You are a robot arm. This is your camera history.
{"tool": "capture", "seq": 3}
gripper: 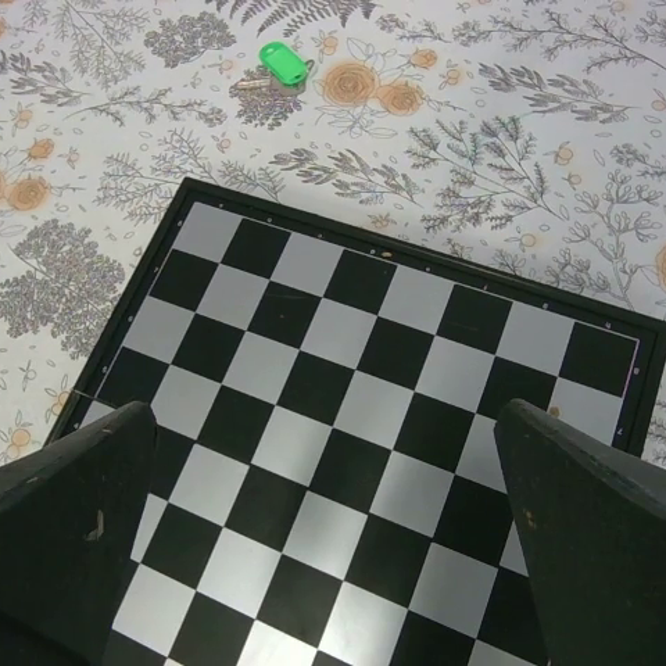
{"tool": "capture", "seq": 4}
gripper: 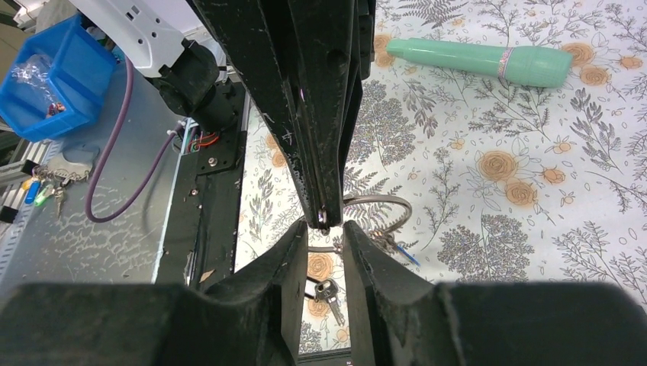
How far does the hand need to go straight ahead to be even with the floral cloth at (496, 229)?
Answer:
10.5 cm
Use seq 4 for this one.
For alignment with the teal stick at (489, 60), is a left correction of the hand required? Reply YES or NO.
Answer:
NO
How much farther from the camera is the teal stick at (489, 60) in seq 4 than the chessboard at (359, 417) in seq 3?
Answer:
6.6 cm
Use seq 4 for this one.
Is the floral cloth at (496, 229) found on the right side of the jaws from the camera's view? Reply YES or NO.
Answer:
YES
